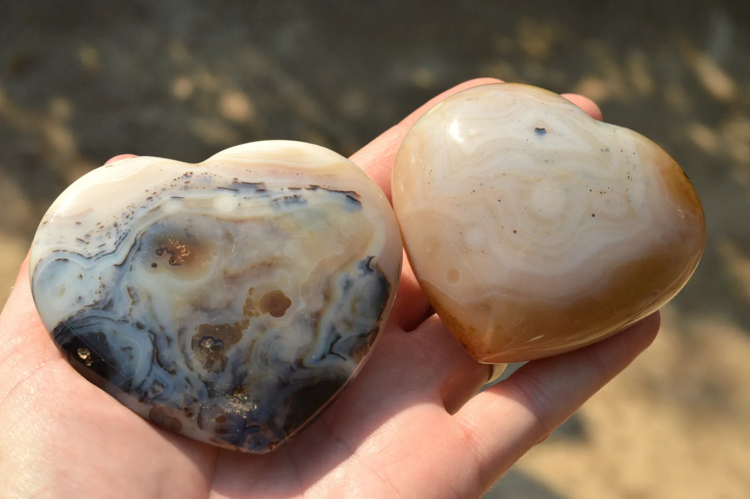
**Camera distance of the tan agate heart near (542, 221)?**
roughly 22.9 centimeters

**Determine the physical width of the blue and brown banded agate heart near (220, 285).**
roughly 8.4 centimeters

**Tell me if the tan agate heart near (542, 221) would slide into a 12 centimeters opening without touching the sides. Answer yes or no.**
yes

